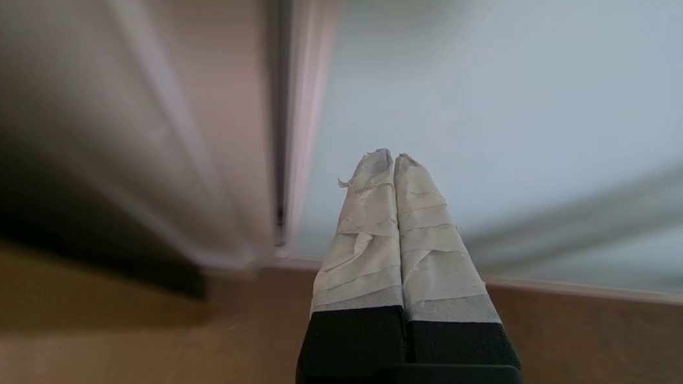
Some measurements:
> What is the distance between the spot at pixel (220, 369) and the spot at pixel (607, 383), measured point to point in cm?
81.3cm
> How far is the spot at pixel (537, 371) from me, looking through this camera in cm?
90.1cm
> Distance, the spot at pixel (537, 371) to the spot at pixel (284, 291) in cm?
56.7cm
